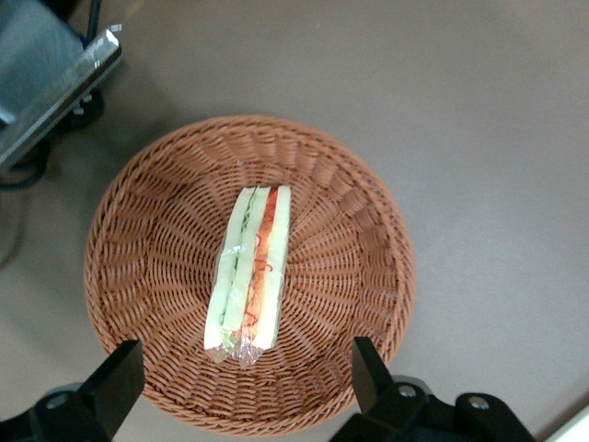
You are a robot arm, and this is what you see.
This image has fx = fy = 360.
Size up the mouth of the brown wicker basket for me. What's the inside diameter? 27 cm
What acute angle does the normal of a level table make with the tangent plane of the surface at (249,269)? 46°
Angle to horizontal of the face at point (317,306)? 5°
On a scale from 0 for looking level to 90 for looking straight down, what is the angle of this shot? 84°
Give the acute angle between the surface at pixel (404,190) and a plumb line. 90°
